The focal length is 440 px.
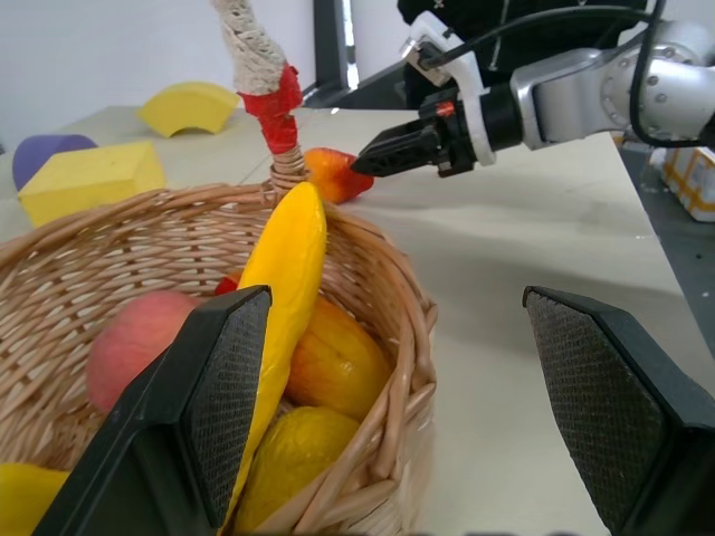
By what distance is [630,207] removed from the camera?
0.390 m

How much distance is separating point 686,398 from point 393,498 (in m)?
0.082

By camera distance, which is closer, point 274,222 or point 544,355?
point 544,355

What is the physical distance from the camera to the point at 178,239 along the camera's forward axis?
0.235 m

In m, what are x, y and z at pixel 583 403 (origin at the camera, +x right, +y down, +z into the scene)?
(0.041, 0.024, 0.080)

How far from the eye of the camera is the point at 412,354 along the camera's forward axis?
0.134m

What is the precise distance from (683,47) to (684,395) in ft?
0.909

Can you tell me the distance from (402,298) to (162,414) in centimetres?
10.6

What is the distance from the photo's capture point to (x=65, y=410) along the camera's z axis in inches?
8.74

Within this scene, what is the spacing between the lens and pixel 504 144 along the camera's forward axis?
324mm

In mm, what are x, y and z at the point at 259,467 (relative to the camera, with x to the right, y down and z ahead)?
(-35, 73, 163)

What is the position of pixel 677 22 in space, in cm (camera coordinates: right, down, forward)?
(18.9, -14.6, 25.8)

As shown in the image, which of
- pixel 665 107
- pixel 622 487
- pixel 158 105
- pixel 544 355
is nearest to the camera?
pixel 622 487

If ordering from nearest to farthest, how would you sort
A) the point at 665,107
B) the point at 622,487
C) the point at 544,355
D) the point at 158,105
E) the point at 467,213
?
1. the point at 622,487
2. the point at 544,355
3. the point at 665,107
4. the point at 467,213
5. the point at 158,105

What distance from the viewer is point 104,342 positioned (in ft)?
0.662

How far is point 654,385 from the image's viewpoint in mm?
63

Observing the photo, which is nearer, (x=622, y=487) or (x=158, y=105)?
(x=622, y=487)

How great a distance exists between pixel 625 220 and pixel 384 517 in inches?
13.83

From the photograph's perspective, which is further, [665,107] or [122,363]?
[665,107]

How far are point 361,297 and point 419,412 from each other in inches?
3.87

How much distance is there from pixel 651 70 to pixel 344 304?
0.223 meters

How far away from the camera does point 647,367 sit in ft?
0.216

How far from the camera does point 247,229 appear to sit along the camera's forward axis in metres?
0.237
